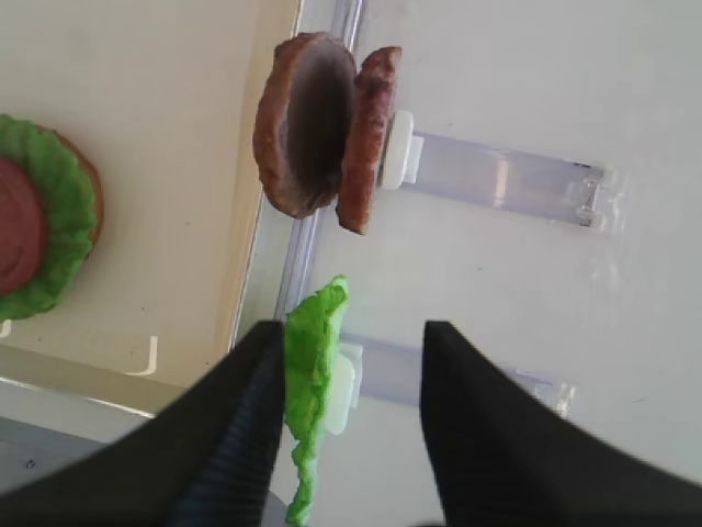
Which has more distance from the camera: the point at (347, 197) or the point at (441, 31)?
point at (441, 31)
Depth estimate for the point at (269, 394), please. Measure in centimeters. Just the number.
10.2
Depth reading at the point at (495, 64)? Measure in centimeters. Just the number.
30.3
